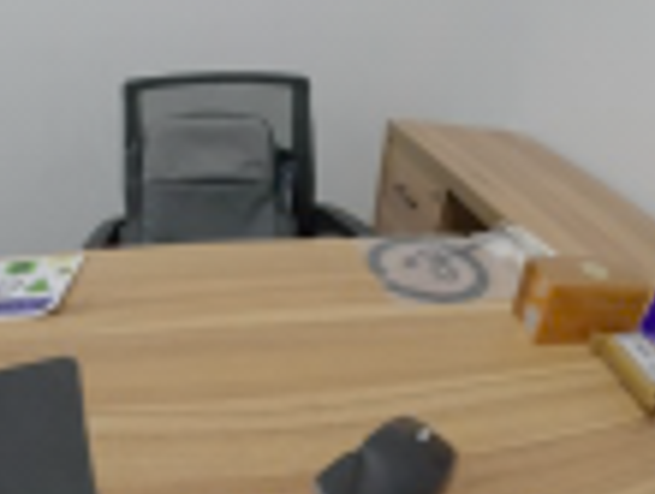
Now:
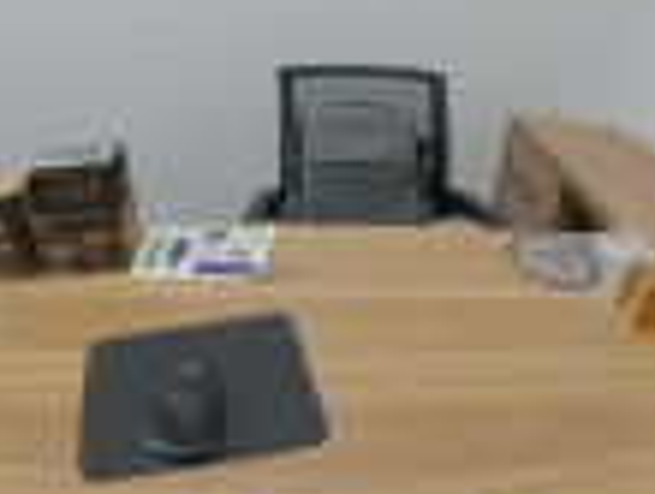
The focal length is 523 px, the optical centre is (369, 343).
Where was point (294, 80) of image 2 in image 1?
[140, 93]
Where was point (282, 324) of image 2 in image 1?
[67, 371]
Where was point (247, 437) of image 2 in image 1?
out of view
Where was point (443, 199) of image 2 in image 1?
[309, 216]
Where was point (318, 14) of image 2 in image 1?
[183, 30]
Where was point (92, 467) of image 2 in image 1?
out of view
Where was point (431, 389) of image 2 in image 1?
[247, 450]
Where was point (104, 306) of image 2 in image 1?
out of view
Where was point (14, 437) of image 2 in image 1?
out of view
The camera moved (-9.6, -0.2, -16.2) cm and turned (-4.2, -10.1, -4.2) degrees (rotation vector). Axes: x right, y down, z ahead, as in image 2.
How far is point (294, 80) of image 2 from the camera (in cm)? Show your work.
Same point in image 1: (140, 93)
Lens distortion: too large to triangulate
Estimated depth ≈ 113.9 cm
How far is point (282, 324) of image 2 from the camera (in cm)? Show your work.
Same point in image 1: (67, 371)
Lens distortion: too large to triangulate
Estimated depth ≈ 62.7 cm
